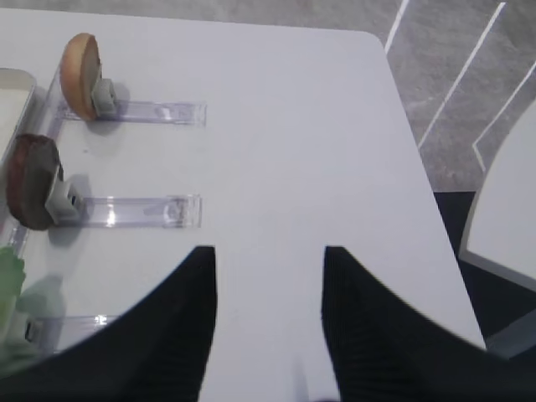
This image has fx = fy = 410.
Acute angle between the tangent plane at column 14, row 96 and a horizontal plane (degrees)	0 degrees
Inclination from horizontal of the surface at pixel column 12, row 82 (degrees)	70 degrees
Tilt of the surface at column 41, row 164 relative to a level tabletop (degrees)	89 degrees
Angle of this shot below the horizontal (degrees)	55 degrees
